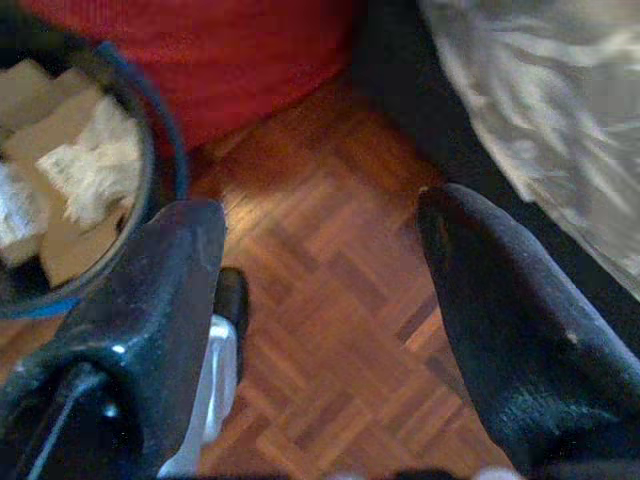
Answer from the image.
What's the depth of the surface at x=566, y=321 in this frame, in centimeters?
The distance from the camera to the surface at x=566, y=321 is 6 cm.
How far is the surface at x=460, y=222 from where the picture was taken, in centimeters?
From where the picture was taken, the surface at x=460, y=222 is about 8 cm away.
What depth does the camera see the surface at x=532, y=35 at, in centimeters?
The surface at x=532, y=35 sits 35 cm from the camera.
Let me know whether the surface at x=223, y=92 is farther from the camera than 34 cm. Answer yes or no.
yes
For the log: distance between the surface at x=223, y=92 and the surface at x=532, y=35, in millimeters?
distance from the surface at x=223, y=92 to the surface at x=532, y=35 is roughly 355 mm
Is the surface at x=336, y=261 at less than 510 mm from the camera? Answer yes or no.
no
